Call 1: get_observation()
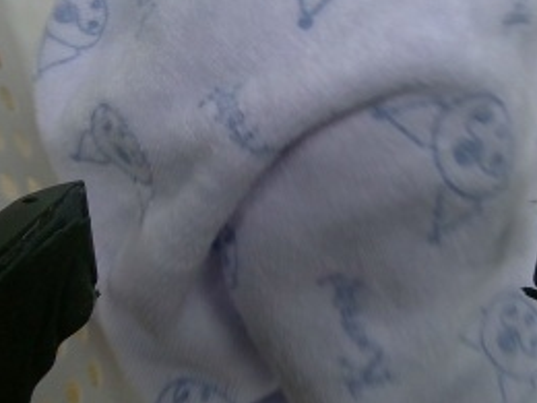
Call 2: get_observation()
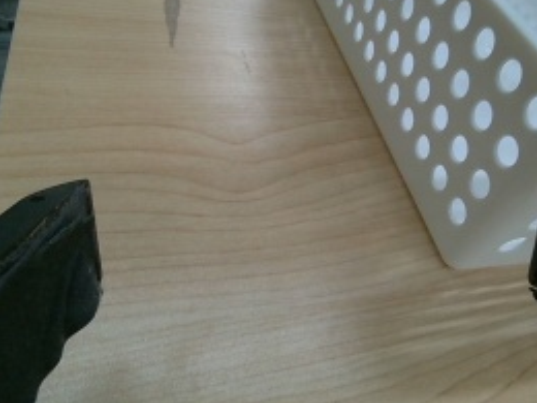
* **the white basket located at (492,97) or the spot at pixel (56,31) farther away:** the spot at pixel (56,31)
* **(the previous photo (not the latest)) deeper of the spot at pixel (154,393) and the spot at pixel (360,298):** the spot at pixel (154,393)
